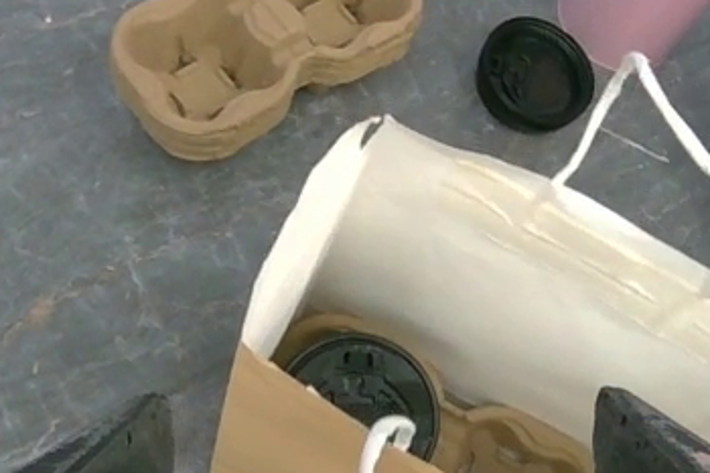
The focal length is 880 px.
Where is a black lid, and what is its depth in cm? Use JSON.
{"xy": [536, 70], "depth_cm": 68.7}
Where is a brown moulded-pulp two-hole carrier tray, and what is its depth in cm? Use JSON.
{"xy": [218, 45], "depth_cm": 59.6}
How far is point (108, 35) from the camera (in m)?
0.625
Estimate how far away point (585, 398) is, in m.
0.463
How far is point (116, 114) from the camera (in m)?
0.605
